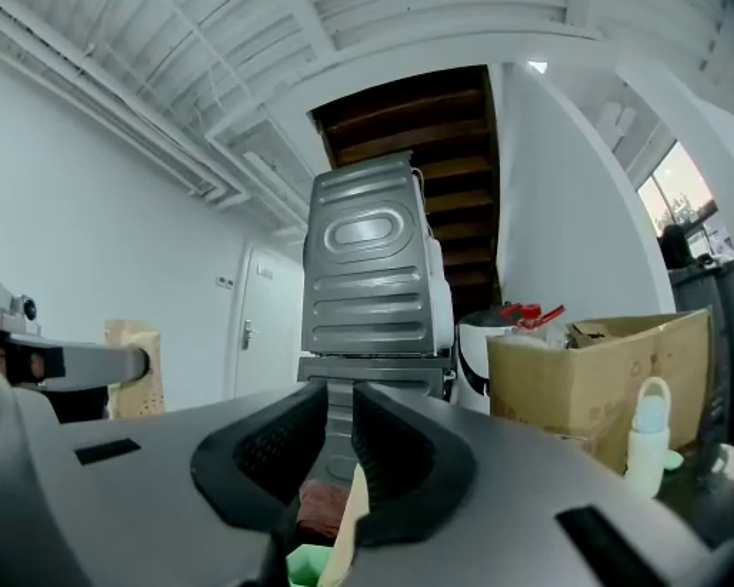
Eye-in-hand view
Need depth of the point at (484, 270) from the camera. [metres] 2.11 m
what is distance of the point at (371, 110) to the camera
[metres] 1.21 m
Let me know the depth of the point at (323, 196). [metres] 0.89 m
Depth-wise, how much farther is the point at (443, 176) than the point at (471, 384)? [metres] 0.30 m
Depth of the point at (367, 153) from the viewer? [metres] 1.42 m
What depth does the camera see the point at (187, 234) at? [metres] 1.51 m
